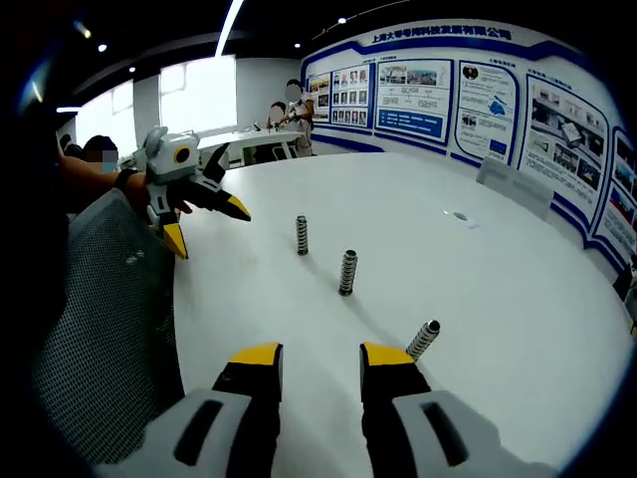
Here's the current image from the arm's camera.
Of pixel column 287, row 194 and pixel column 189, row 302, the more distant from the viewpoint is pixel column 287, row 194.
The photo places pixel column 331, row 80 at a depth of 290.1 centimeters.
Measured from the camera, pixel column 217, row 108 is 315.7 centimeters away.
The range from the camera to pixel column 266, row 285 is 25.4 centimeters.
